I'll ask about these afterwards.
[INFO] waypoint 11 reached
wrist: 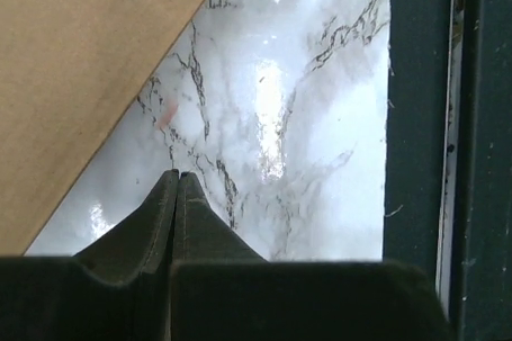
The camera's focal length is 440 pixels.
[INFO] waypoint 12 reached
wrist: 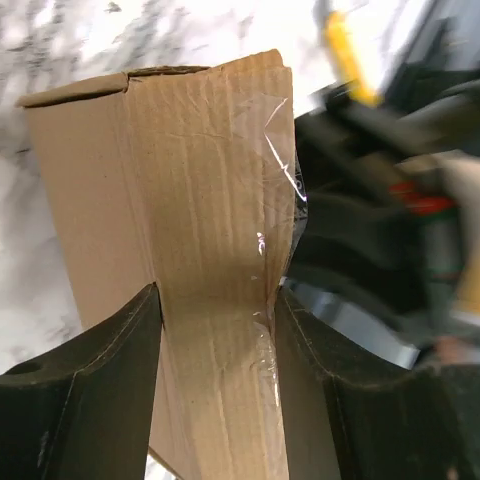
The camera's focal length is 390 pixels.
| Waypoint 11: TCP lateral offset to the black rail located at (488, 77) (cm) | 13.0 to the right |
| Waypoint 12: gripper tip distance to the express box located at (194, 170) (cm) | 5.2 |
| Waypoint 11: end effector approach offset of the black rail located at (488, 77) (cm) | 5.4 |
